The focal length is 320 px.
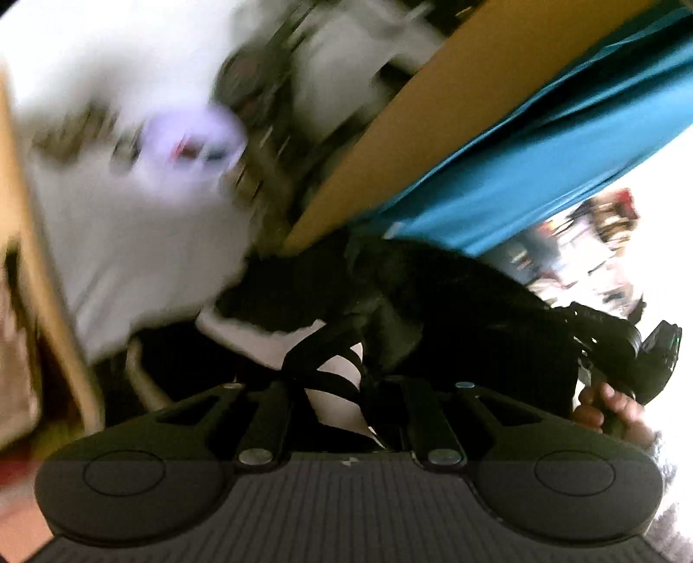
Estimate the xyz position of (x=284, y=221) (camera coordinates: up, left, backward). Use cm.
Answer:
(30.7, 30.0, -145.1)

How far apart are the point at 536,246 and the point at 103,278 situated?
4.745 ft

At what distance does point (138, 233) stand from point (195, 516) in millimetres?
1445

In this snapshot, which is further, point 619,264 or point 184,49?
point 184,49

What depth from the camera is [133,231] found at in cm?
113.9

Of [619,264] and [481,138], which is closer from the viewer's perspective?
[481,138]

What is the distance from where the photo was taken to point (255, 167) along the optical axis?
1455 millimetres

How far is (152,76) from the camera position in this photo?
3.872 feet

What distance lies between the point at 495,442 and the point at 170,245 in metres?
1.436

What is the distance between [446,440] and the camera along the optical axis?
0.065m

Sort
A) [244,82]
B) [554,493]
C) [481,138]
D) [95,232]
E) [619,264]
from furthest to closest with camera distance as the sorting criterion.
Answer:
[244,82]
[95,232]
[619,264]
[481,138]
[554,493]

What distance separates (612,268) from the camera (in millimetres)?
766

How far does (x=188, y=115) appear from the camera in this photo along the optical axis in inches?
51.48

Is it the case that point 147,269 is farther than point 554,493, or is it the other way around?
point 147,269

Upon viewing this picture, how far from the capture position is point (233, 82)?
1318 millimetres

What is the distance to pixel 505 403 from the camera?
0.264 ft

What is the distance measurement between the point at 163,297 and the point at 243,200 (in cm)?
66.0

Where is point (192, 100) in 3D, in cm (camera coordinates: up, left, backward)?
(107.5, 89.9, -145.9)

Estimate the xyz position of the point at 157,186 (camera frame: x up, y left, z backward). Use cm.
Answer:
(48.4, 92.4, -129.5)

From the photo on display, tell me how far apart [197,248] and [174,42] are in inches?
43.87

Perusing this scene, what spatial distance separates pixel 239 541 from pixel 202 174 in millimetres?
1669

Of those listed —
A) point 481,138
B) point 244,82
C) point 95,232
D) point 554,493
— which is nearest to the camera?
point 554,493

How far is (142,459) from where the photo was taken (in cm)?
5.1
